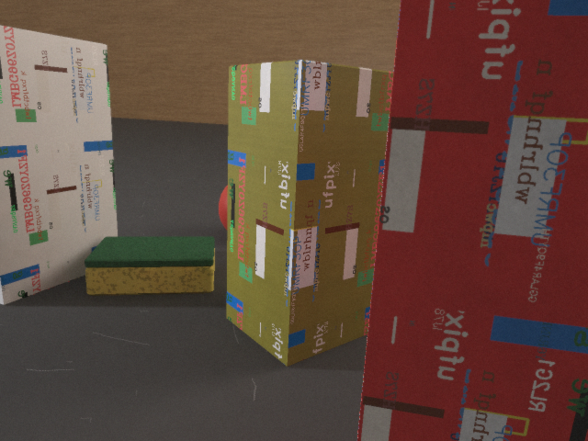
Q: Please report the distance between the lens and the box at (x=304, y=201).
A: 21.3 cm.
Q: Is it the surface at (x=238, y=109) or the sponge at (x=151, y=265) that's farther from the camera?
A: The sponge at (x=151, y=265).
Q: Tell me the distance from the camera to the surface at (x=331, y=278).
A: 23.7 cm.
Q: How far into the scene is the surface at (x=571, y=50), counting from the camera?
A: 7.7 cm.
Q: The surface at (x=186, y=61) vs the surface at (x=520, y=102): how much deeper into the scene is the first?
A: 288.8 cm.
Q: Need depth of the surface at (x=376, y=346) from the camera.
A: 9.9 cm.
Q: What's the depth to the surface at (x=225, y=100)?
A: 294.7 cm.
